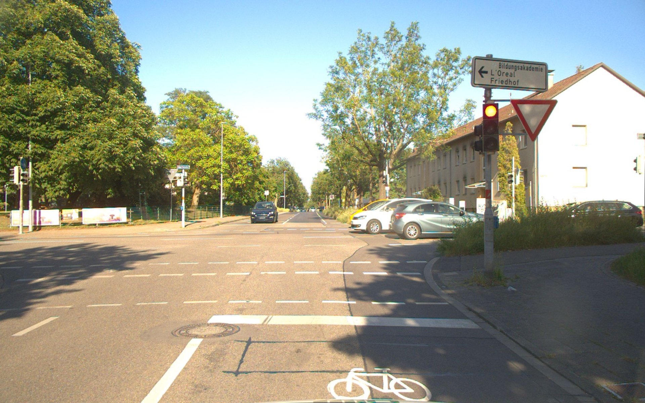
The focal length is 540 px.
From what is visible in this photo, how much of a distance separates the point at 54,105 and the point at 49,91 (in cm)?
86

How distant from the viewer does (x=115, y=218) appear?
3139 cm

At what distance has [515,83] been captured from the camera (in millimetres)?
9757

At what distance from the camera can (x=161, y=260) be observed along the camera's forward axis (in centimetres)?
1406

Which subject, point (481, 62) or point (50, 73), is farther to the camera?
point (50, 73)

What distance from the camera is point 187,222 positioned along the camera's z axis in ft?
119

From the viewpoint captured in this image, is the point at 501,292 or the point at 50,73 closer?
the point at 501,292

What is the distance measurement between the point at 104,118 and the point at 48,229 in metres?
6.63

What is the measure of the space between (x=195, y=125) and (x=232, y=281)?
52671 mm

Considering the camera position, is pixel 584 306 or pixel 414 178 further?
pixel 414 178

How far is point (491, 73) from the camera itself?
971cm

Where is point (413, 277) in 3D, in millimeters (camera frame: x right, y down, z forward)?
(1682, 1484, 10707)

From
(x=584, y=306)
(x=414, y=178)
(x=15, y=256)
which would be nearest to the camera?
(x=584, y=306)

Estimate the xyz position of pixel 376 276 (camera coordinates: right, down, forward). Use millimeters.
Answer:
(961, 1489, 10797)

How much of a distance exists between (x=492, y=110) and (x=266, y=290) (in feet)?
167

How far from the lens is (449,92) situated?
1463 inches

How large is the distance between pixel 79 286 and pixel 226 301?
3.72 m

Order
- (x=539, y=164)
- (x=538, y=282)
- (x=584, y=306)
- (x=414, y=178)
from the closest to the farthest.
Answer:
(x=584, y=306) → (x=538, y=282) → (x=539, y=164) → (x=414, y=178)

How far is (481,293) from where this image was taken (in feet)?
28.7

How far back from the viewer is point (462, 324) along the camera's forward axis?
6696 mm

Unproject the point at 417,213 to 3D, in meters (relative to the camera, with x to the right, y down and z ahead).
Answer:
(3.45, 0.56, 21.01)

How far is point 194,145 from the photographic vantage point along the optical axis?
52702 mm

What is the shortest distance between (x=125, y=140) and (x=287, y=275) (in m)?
20.9
